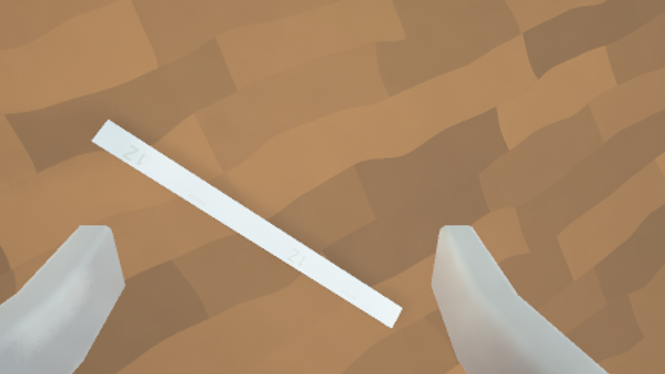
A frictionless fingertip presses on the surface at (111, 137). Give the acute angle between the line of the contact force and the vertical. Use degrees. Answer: 0
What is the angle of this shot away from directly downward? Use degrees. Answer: 20
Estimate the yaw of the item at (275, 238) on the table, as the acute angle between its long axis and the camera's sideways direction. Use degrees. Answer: 33
